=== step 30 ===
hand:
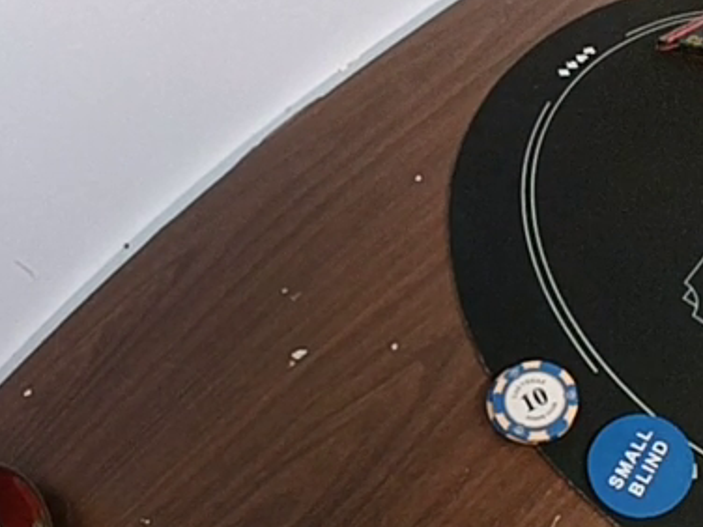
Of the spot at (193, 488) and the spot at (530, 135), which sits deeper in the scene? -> spot at (530, 135)
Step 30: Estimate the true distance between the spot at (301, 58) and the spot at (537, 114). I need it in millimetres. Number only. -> 198
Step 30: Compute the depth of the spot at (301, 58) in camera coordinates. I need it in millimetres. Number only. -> 494
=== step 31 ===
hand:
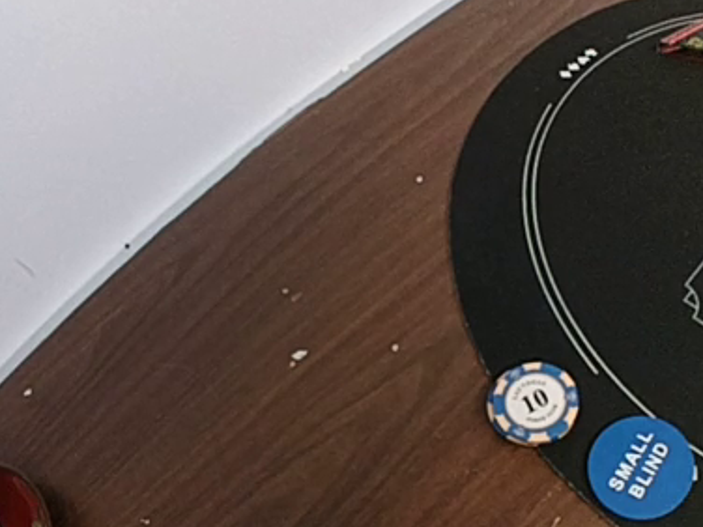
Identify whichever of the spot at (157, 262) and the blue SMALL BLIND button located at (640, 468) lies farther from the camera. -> spot at (157, 262)
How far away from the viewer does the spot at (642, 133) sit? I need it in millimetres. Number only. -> 366
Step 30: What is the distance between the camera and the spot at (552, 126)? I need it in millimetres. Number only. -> 392
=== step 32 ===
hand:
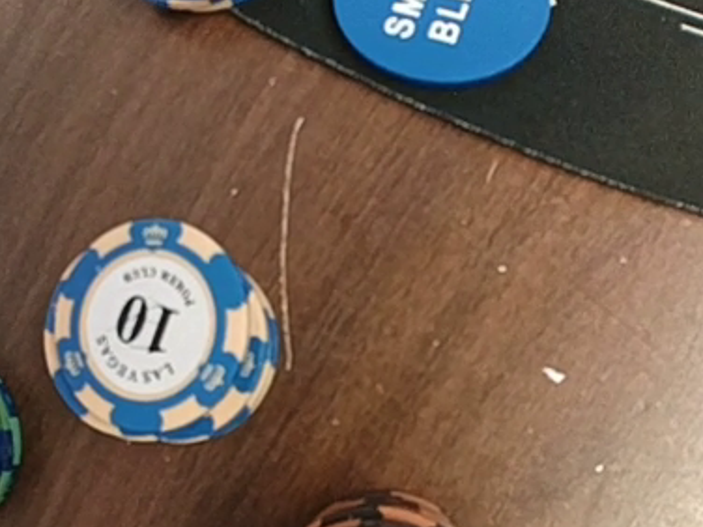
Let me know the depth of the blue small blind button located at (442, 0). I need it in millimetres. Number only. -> 133
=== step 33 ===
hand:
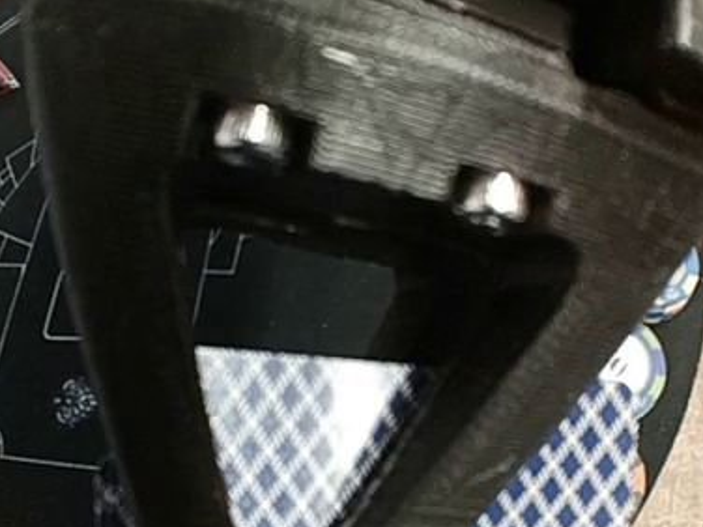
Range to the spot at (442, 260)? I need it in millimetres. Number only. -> 83
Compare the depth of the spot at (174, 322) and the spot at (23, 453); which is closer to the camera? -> spot at (174, 322)
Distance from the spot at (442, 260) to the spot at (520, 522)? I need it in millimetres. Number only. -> 36
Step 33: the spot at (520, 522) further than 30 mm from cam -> yes
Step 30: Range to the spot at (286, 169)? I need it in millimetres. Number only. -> 450
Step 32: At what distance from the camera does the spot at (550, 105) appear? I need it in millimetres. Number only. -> 130
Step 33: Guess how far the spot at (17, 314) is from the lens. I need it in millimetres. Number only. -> 237
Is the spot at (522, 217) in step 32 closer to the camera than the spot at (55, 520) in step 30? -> yes
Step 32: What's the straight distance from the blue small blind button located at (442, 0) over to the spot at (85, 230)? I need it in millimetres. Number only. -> 97
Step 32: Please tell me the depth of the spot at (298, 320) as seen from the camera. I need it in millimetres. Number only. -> 129
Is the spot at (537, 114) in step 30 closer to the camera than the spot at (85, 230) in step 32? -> no
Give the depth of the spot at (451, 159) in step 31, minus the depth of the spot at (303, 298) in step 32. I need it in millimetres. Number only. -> 275
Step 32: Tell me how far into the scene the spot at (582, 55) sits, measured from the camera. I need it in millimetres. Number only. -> 131
